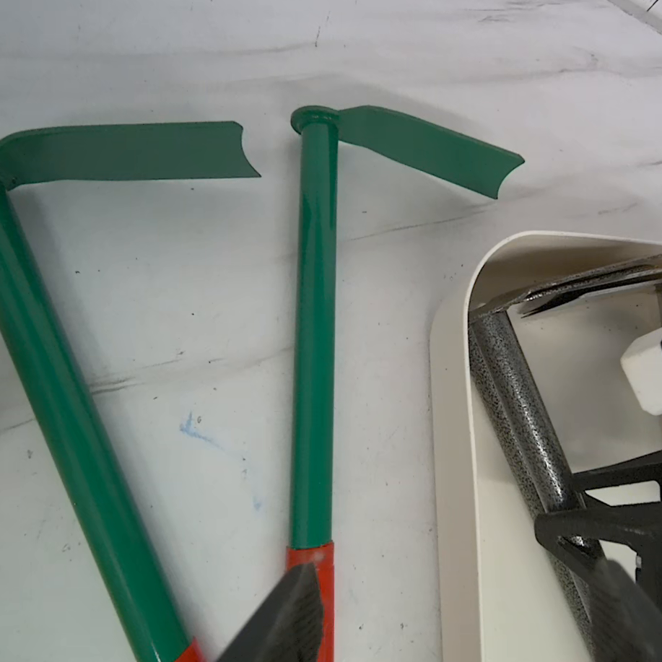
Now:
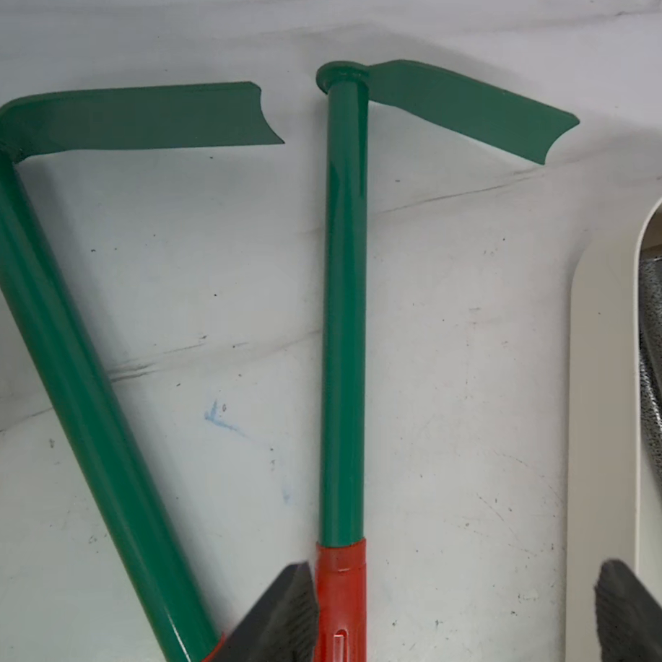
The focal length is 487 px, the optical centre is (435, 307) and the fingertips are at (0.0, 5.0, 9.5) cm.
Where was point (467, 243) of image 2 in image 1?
[428, 268]
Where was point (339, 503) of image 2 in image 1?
[309, 508]
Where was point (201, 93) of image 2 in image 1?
[187, 130]
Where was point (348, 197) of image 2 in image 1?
[319, 226]
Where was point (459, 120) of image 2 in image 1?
[418, 159]
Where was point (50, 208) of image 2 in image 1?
[39, 232]
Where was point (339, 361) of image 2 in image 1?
[310, 376]
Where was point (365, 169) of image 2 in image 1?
[335, 201]
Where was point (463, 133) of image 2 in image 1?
[423, 170]
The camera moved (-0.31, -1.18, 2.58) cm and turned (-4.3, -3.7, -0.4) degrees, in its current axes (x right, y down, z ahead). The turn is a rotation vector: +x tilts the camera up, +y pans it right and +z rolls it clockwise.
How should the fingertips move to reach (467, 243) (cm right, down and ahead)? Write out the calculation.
Match in image 1: (428, 268)
Lens distortion: small, but non-square pixels can throw off triangulation
Estimated depth: about 29.7 cm
Right of the camera: about 2.0 cm
Down from the camera: about -3.7 cm
From the fingertips = (right, down, depth) - fingertips = (2.0, -3.7, 29.7) - (0.0, 5.0, 9.5) = (2.0, -8.7, 20.2) cm
Between the fingers? no
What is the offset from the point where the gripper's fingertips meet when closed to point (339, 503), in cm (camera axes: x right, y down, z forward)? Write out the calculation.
Match in image 1: (309, 508)
Lens distortion: small
Without the rotation = (309, 508) rotated by (4.3, 3.7, 0.4) degrees = (344, 463)
Shift in y = 463 - 503 = -40 px
Pixels from centre = 463 - 307 = 156 px
Depth = (focal length * move down - pixels from centre * move ahead) / shift = (487 * (-1.18) - 156 * 2.58) / (-40) = (-574.66 - 402.48) / (-40) = -977.14 / (-40) = 24.4 cm
Right of the camera: about -4.8 cm
Down from the camera: about 9.2 cm
From the fingertips = (right, down, depth) - fingertips = (-4.8, 9.2, 24.4) - (0.0, 5.0, 9.5) = (-4.8, 4.2, 14.9) cm
Between the fingers? no
